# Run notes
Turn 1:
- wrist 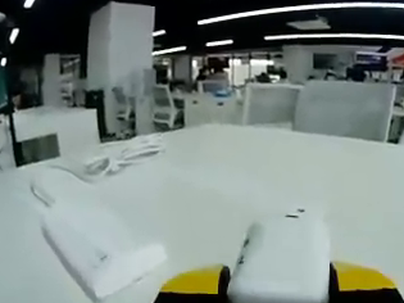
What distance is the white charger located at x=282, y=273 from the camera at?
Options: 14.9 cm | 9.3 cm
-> 9.3 cm
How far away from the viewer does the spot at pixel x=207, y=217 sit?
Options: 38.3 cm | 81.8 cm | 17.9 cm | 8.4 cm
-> 38.3 cm
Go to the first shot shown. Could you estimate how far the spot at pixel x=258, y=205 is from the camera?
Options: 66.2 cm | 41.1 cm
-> 41.1 cm
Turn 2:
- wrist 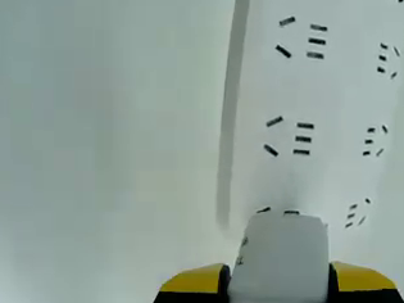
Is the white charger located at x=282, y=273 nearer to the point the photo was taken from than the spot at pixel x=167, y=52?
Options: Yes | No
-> Yes
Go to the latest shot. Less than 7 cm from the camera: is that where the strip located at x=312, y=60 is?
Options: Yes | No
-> No
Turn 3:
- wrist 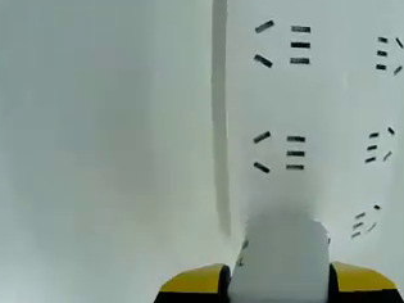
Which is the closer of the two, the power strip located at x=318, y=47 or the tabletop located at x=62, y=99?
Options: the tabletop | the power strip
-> the power strip
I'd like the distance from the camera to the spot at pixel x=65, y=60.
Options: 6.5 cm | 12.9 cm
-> 12.9 cm
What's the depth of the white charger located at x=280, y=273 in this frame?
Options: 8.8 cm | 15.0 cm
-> 8.8 cm
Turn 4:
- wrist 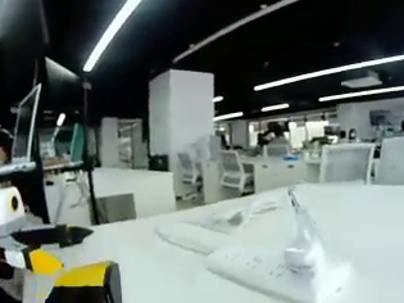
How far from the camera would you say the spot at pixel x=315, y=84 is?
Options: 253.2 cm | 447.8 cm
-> 447.8 cm
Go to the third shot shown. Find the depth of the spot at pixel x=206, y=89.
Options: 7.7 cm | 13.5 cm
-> 13.5 cm
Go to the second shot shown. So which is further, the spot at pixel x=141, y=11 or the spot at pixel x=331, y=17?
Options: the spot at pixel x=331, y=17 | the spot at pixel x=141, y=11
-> the spot at pixel x=141, y=11
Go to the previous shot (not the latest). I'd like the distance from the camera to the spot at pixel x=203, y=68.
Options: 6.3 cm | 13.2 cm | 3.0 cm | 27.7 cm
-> 13.2 cm
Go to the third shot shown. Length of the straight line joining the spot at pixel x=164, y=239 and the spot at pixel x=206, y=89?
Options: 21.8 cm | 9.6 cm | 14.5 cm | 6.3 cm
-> 9.6 cm
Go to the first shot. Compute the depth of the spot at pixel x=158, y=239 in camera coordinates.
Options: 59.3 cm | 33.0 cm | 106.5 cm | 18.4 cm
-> 33.0 cm
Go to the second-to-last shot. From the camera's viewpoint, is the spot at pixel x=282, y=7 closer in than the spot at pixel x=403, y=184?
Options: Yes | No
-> Yes
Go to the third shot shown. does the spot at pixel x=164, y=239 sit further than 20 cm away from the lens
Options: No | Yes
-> No
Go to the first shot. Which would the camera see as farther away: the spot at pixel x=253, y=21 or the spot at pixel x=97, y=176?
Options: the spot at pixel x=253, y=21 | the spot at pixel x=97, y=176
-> the spot at pixel x=253, y=21
